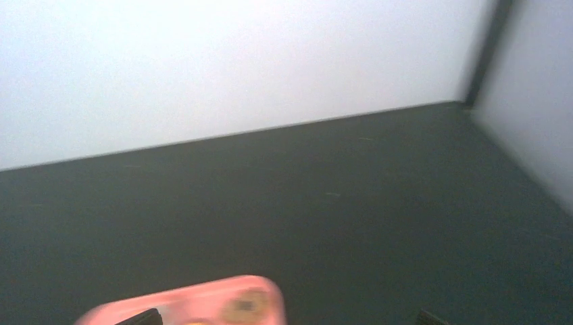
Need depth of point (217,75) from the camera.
50.6 cm
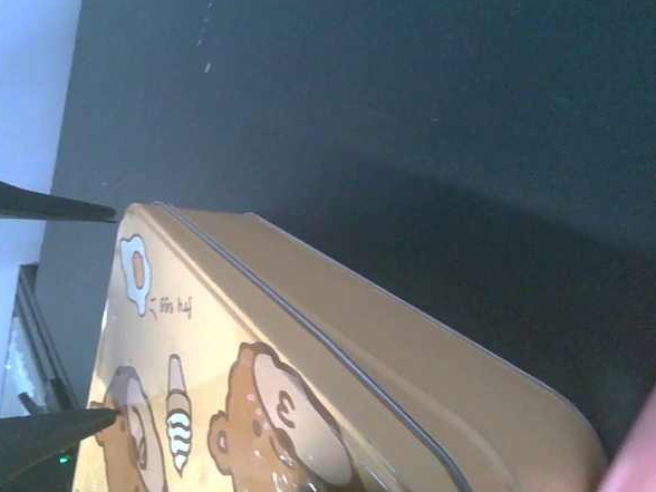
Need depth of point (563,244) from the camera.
13.5 cm
